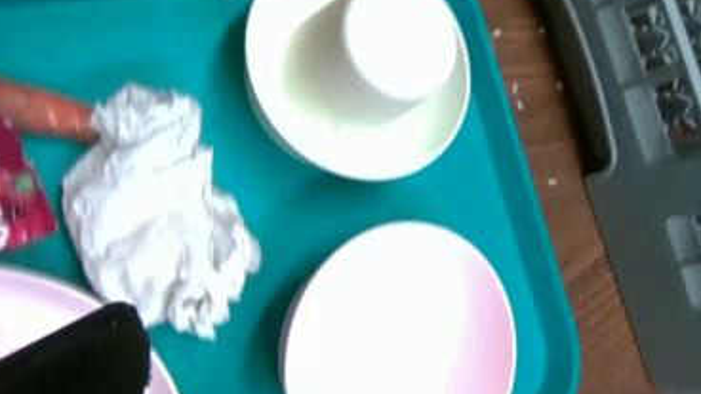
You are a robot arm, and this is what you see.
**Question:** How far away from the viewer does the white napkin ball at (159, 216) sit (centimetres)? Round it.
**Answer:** ~26 centimetres

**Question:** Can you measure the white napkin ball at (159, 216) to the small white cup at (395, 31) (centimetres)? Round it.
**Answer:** ~13 centimetres

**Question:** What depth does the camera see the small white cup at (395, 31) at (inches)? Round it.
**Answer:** ~11 inches

